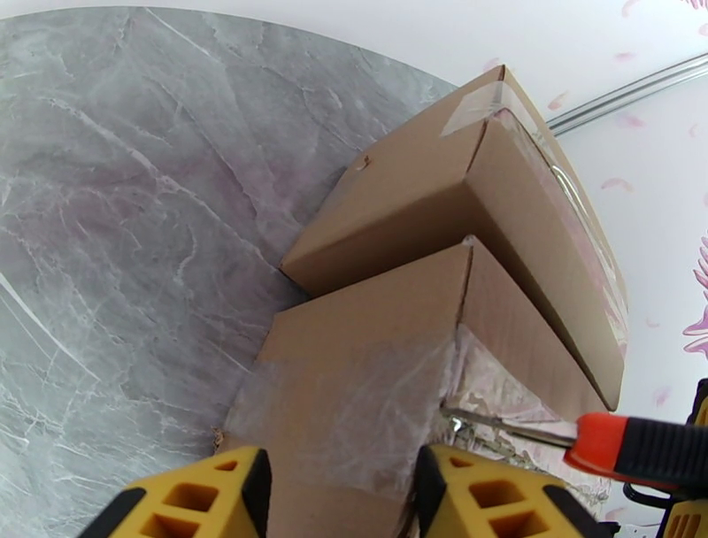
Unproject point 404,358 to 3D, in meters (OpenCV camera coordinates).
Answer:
(0.020, 0.028, 0.125)

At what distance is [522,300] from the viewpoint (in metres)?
0.140

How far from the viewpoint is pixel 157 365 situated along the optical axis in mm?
198

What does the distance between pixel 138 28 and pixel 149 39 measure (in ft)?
0.061

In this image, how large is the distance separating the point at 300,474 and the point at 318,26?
404 millimetres

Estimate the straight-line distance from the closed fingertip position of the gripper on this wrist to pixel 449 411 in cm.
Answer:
3.1

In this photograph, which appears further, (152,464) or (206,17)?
(206,17)

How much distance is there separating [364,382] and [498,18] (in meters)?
0.459

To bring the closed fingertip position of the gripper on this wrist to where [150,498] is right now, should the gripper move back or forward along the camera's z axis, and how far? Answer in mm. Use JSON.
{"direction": "back", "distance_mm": 34}

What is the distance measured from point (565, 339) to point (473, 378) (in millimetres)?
94

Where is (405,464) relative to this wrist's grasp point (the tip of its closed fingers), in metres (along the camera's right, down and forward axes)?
(0.015, 0.005, 0.005)

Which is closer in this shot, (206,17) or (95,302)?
(95,302)

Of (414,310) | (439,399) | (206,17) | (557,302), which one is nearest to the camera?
(439,399)

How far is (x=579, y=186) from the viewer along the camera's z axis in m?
0.204

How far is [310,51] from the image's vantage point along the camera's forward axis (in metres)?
0.331

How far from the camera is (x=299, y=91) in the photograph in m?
0.310

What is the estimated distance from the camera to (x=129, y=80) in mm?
214

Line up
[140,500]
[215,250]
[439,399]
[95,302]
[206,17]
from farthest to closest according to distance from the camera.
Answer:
[206,17]
[215,250]
[95,302]
[439,399]
[140,500]

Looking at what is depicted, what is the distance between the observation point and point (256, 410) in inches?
7.64

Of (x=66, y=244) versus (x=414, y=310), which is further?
(x=66, y=244)

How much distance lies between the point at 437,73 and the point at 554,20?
203 millimetres

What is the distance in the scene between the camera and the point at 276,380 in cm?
19.5

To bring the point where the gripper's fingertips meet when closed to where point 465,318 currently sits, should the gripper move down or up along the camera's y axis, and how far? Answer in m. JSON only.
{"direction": "up", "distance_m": 0.035}

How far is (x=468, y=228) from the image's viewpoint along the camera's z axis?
5.70 inches

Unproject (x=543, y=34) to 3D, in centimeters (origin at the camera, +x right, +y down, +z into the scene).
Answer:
(28.1, -34.2, 37.7)

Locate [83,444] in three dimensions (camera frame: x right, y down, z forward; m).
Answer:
(-0.153, 0.098, 0.156)

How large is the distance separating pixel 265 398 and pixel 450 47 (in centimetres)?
46.3
